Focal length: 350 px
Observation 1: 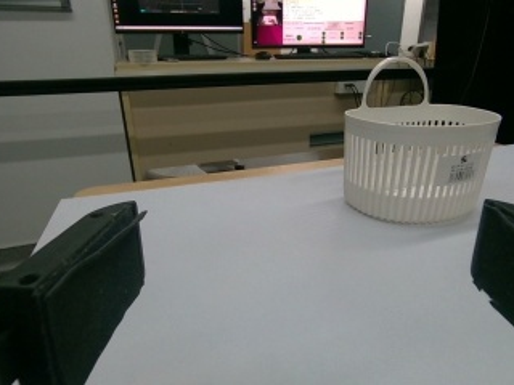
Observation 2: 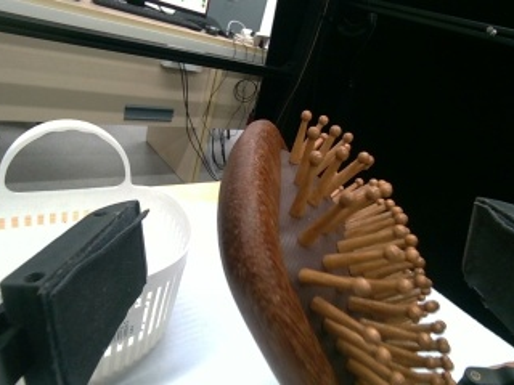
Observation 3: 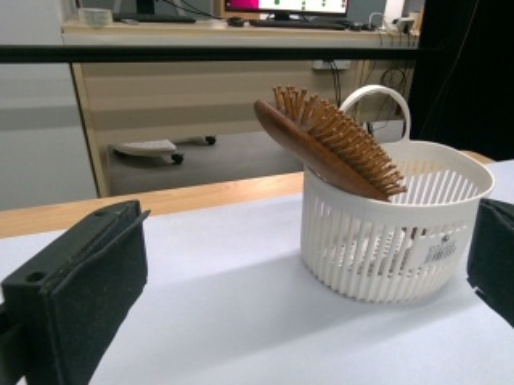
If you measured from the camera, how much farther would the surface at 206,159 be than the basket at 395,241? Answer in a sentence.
From the viewpoint, the surface at 206,159 is farther than the basket at 395,241 by approximately 1.7 m.
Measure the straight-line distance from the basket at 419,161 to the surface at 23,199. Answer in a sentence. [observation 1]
The direct distance between the basket at 419,161 and the surface at 23,199 works out to 1.5 m.
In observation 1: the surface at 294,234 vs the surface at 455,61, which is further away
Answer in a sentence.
Comparing the surface at 294,234 with the surface at 455,61, the object at greater depth is the surface at 455,61.
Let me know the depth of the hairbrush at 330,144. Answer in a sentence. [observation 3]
Relative to the camera, the hairbrush at 330,144 sits at a depth of 0.2 m.
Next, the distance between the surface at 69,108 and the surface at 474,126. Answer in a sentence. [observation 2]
The direct distance between the surface at 69,108 and the surface at 474,126 works out to 1.4 m.
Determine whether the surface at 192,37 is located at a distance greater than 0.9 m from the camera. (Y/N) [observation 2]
Y
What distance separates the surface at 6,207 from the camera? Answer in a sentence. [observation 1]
Looking through the camera, the surface at 6,207 is about 1.4 m away.
